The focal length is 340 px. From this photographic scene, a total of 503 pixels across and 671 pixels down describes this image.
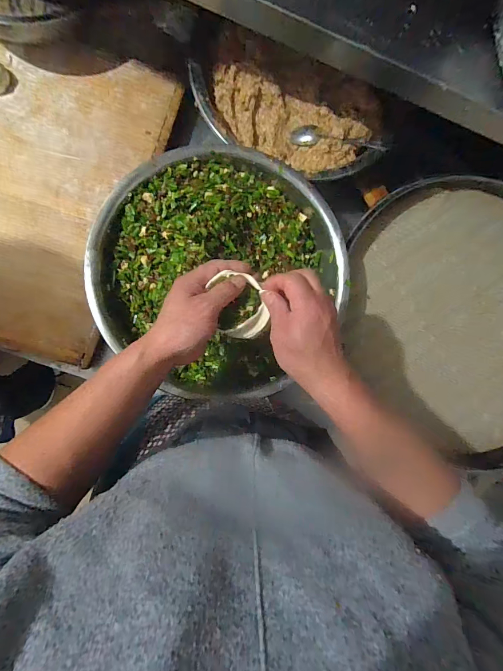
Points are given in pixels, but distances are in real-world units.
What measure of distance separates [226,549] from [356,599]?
0.09 metres

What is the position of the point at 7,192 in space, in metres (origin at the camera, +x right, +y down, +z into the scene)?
(-0.416, -0.243, 0.576)

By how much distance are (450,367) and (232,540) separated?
1.811ft

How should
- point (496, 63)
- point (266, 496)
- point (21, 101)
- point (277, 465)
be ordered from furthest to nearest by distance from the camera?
point (21, 101), point (496, 63), point (277, 465), point (266, 496)

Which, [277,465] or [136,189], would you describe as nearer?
[277,465]

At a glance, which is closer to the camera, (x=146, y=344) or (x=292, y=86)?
(x=146, y=344)

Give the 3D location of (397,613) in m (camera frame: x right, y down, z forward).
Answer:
(0.090, 0.172, 0.214)

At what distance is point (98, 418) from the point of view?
0.34 meters

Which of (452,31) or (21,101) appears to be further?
(21,101)

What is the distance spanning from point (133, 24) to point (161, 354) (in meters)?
0.66

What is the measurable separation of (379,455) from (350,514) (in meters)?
0.09

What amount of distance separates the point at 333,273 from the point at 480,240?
309 mm

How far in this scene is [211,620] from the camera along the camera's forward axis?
0.20m

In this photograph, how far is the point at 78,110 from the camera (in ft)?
1.94

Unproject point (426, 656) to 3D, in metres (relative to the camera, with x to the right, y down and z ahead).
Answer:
(0.097, 0.179, 0.193)

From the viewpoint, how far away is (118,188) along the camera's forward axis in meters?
0.52

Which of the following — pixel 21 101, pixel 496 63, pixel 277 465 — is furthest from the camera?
pixel 21 101

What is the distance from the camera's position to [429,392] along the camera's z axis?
0.62 m

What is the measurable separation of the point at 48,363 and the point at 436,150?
920 mm

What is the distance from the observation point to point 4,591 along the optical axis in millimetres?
190

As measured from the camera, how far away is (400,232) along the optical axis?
24.71 inches

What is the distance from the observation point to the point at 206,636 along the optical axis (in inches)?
7.34

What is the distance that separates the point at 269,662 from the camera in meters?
0.18
